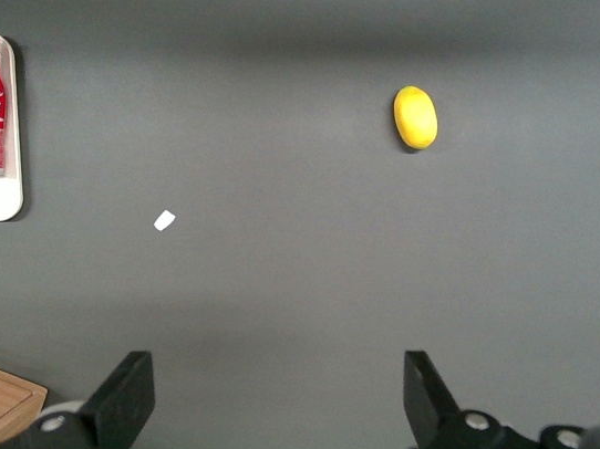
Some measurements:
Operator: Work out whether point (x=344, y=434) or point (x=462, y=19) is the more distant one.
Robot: point (x=344, y=434)
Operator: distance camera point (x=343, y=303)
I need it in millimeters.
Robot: 603
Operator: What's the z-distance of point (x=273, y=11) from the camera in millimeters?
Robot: 547
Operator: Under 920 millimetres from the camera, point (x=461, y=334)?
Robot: yes
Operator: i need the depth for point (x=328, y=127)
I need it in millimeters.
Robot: 566
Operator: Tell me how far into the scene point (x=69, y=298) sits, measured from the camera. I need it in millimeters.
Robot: 600
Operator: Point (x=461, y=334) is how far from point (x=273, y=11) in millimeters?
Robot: 497
